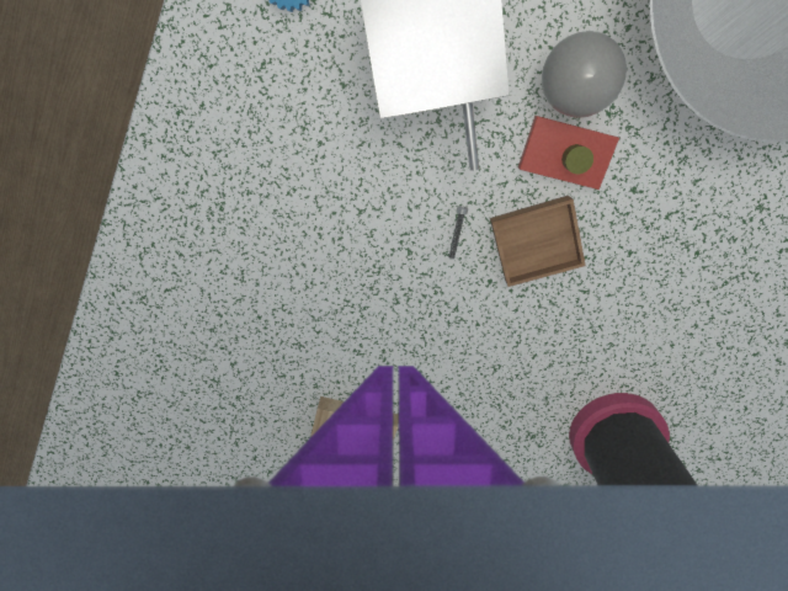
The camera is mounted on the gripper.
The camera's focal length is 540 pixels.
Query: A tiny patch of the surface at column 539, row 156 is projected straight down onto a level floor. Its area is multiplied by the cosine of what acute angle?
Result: 0°.
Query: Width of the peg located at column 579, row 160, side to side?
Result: 2 centimeters.
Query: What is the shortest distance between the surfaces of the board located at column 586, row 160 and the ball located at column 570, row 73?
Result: 1 centimeter.
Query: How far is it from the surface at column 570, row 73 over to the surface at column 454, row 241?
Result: 15 centimeters.
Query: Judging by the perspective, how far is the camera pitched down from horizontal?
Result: 67°.
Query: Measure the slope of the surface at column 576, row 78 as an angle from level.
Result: 25°.
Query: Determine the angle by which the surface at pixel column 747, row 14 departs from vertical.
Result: 90°.
